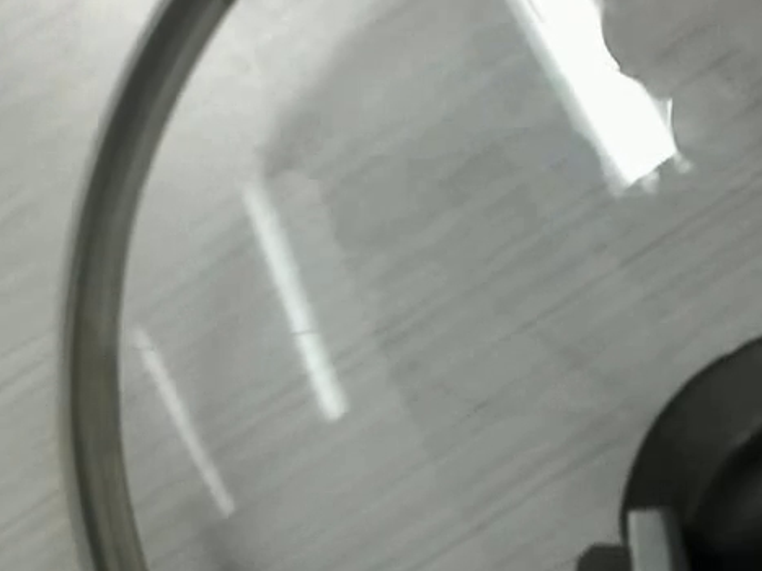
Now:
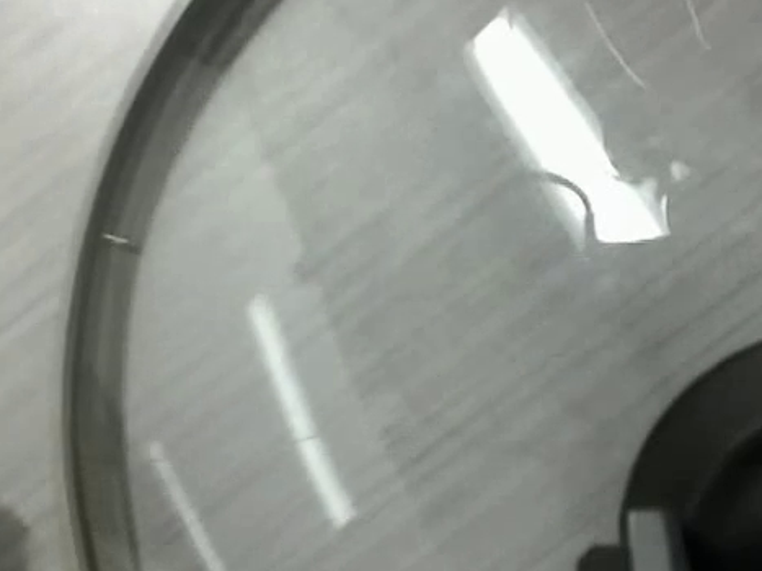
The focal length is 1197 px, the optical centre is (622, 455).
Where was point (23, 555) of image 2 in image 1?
out of view
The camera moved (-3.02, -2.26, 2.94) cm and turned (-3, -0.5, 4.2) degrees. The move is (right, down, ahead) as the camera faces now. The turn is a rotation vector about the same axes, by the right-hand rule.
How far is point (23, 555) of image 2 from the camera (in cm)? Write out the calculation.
In image 1: out of view, so can't triangulate
Depth by eye: about 22.0 cm
